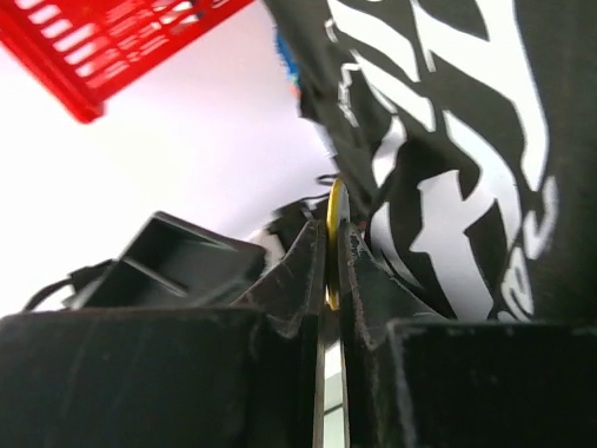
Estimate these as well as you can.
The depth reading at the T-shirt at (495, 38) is 68 mm.
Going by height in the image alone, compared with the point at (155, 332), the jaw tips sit higher.
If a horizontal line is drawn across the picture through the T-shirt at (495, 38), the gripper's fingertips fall below it.
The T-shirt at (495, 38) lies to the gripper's right.
